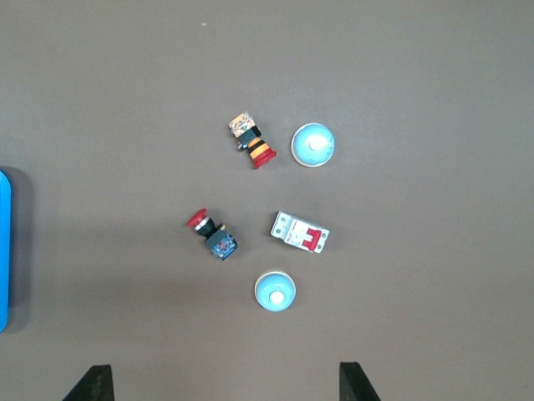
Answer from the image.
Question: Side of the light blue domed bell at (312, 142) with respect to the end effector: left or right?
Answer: right

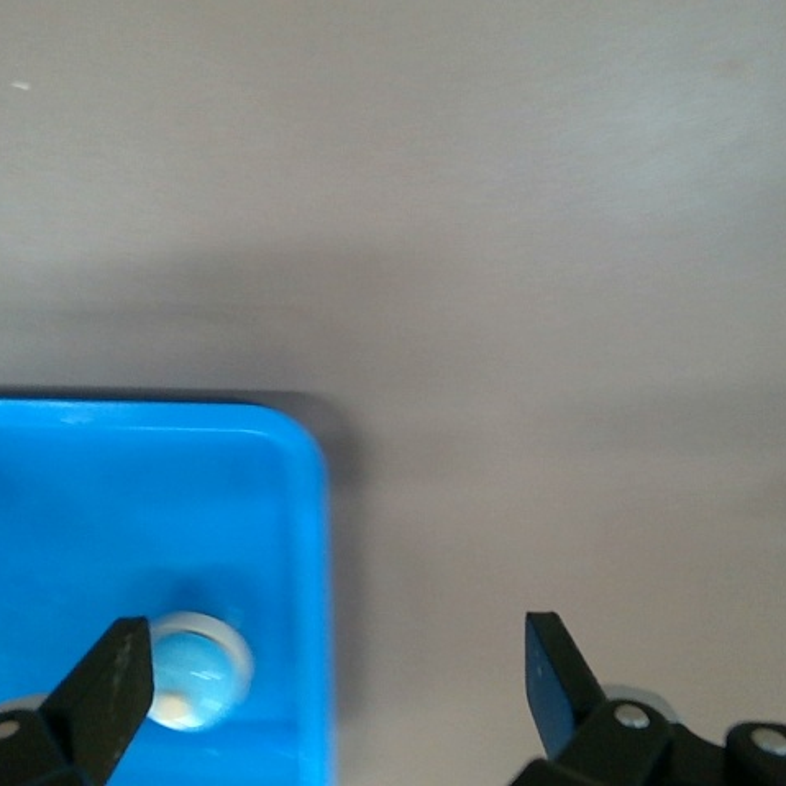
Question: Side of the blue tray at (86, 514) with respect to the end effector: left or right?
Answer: left

